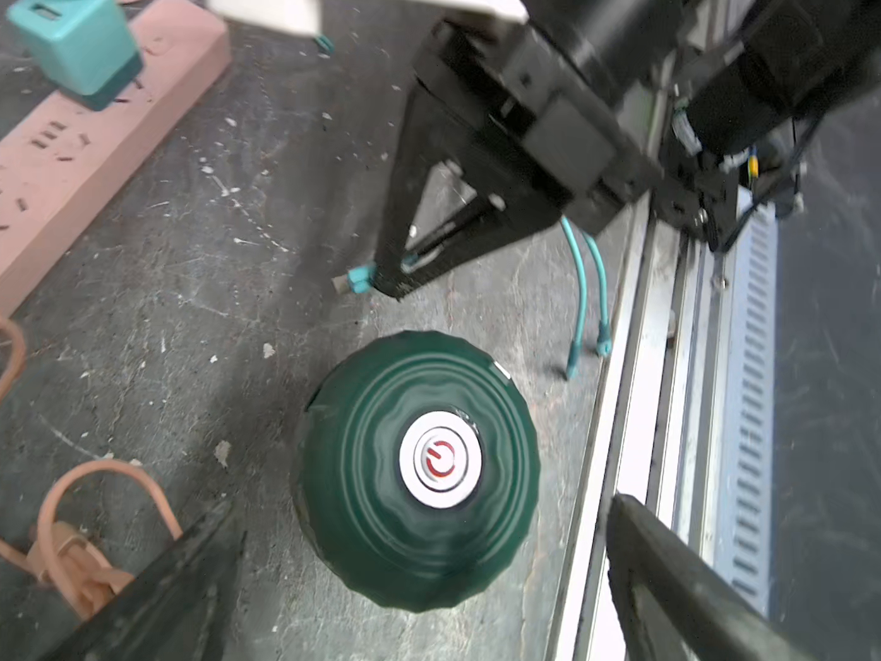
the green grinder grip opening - 7.5 centimeters
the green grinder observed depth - 12.2 centimeters
